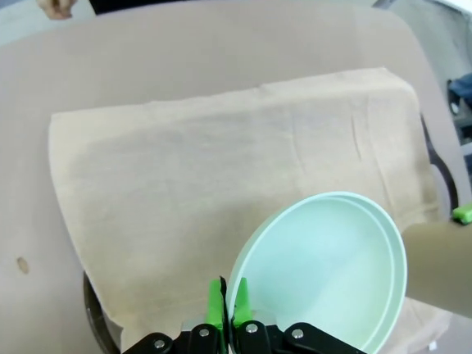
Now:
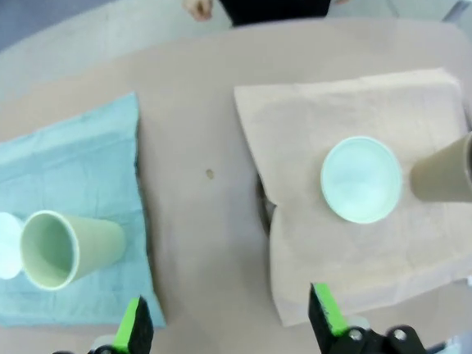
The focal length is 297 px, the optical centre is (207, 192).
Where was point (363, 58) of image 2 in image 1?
[271, 56]
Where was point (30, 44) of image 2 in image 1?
out of view
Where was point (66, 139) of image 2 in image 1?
out of view
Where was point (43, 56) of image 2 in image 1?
out of view
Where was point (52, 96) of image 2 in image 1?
out of view
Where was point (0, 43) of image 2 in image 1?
out of view
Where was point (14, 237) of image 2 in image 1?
out of view
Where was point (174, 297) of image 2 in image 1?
out of view
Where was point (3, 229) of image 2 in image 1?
out of view
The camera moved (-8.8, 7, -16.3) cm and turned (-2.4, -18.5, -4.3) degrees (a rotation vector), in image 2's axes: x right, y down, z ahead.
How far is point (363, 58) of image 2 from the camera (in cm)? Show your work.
Match in image 1: (271, 56)
Lens distortion: too large to triangulate
Depth ≈ 44.4 cm
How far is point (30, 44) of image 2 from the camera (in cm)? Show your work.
Match in image 1: out of view, so can't triangulate
Depth ≈ 135.9 cm
